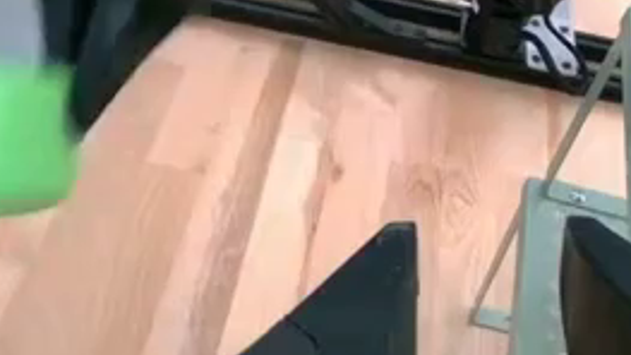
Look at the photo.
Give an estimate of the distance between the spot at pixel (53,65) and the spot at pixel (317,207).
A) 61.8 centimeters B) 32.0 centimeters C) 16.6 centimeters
B
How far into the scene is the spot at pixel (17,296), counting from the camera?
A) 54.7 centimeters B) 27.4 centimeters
A
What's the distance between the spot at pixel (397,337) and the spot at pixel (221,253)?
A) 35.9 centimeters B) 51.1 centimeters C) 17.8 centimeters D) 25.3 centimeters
B
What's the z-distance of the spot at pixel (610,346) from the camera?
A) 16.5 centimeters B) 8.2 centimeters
B
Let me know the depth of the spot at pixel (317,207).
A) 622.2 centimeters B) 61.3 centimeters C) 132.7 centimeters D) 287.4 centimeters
B
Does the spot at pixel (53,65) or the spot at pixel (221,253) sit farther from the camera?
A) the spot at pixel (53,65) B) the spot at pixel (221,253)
B
